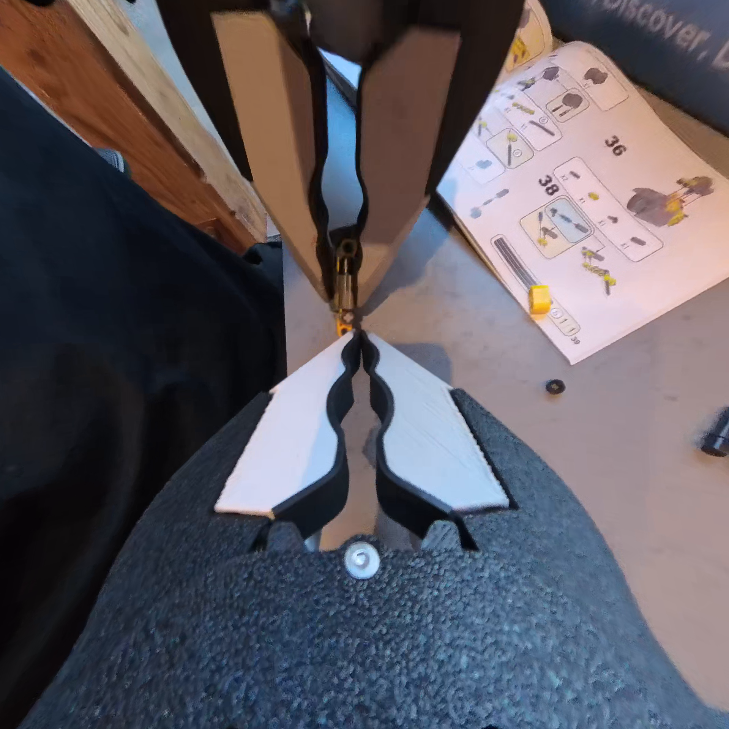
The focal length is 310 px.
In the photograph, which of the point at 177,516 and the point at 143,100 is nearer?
the point at 177,516

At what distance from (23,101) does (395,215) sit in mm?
183

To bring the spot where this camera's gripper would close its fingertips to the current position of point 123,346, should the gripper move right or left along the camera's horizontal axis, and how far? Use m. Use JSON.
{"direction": "left", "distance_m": 0.107}

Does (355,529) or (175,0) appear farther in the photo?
(355,529)

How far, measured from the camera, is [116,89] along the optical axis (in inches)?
22.71

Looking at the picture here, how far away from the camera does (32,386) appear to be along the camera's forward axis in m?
0.111

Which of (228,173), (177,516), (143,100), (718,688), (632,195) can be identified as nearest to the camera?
(177,516)

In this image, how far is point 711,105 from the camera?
169 mm

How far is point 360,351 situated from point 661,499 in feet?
0.482

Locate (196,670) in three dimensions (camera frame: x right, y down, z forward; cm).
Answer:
(-2.2, 4.0, 4.0)

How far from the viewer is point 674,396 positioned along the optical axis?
0.144 m

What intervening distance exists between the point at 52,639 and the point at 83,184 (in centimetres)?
19.8

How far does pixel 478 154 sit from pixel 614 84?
0.285 ft

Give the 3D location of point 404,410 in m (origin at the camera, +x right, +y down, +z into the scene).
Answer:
(0.012, 0.013, 0.089)

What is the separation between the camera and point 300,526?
2.65 inches

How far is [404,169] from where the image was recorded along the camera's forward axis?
0.102 meters

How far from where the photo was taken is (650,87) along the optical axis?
18.7 centimetres

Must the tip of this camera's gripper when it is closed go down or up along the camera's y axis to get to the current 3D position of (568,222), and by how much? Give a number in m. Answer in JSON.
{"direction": "up", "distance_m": 0.067}

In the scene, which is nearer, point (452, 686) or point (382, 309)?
point (452, 686)

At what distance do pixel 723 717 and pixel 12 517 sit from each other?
26.4cm

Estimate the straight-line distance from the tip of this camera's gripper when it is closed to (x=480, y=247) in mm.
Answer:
90

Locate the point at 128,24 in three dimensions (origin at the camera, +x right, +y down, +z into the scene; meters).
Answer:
(-0.462, -0.664, 0.598)

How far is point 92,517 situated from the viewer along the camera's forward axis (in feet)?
0.400

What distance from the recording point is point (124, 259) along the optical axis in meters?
0.150

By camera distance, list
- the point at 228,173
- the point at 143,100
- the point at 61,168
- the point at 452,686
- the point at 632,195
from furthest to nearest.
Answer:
the point at 228,173, the point at 143,100, the point at 632,195, the point at 61,168, the point at 452,686

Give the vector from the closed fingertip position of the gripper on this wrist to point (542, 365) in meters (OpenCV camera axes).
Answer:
(0.093, 0.015, 0.006)

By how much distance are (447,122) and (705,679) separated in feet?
0.724
